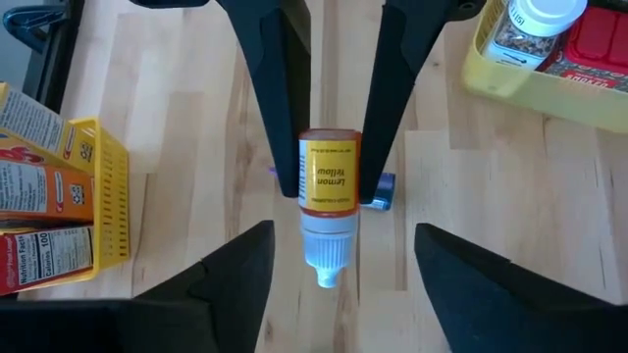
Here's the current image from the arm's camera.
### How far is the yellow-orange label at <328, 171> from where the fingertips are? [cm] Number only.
3.2

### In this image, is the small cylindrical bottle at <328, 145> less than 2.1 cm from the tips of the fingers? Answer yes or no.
no

